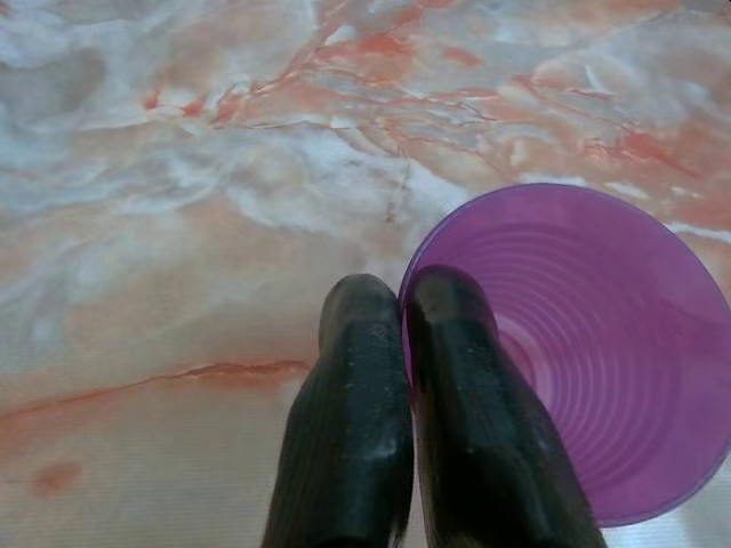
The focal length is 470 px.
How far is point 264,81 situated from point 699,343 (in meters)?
0.250

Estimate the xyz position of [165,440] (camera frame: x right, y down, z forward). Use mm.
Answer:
(-69, 56, 158)

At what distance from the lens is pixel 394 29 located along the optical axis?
318 mm

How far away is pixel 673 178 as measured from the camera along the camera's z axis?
10.22 inches

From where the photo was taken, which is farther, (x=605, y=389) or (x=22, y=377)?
(x=22, y=377)

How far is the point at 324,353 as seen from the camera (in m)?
0.077

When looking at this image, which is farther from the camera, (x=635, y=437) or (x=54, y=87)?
(x=54, y=87)

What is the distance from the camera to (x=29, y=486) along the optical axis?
14.6cm

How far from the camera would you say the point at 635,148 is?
0.271m

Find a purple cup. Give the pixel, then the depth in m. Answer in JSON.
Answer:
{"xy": [594, 353], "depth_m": 0.137}

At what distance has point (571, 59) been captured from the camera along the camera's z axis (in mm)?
320

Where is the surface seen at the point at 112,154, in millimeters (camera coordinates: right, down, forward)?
(-126, -60, 228)

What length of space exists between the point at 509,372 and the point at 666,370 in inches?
2.82

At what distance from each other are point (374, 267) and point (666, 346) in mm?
117

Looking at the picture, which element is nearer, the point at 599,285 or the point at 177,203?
the point at 599,285

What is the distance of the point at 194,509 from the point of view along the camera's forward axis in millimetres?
147

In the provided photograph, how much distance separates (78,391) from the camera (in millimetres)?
165

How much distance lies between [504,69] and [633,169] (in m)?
0.106
